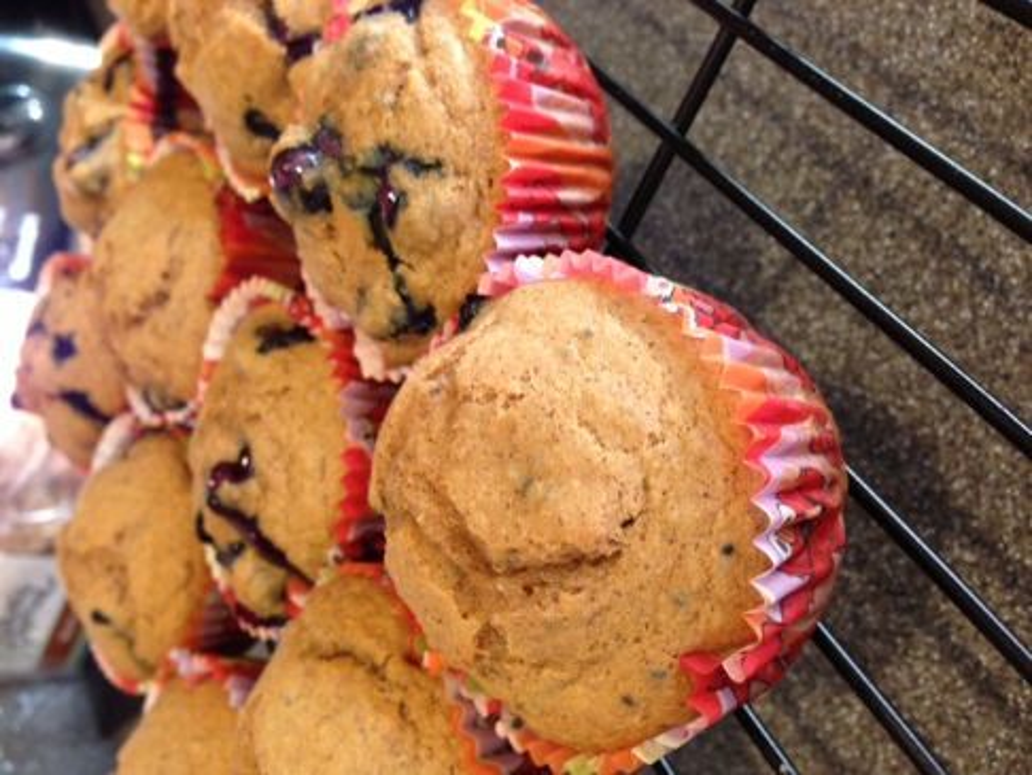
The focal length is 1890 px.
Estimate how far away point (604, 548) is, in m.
0.25
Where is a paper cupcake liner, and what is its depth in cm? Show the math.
Location: (778, 500)
Opposite edges: (710, 725), (723, 304)
Size in the image = sqrt((723 - 710)^2 + (725 - 304)^2) = 421 px
Real size ≈ 5.9 cm
Distance = focal length * real size / size in the image = 1890 * 5.9 / 421 = 26.5 cm
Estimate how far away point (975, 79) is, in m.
0.30
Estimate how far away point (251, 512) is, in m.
0.32
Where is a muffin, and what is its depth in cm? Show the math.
Location: (610, 506)
Opposite edges: (542, 260), (674, 744)
Size in the image = sqrt((674 - 542)^2 + (744 - 260)^2) = 502 px
Real size ≈ 6.9 cm
Distance = focal length * real size / size in the image = 1890 * 6.9 / 502 = 26.0 cm
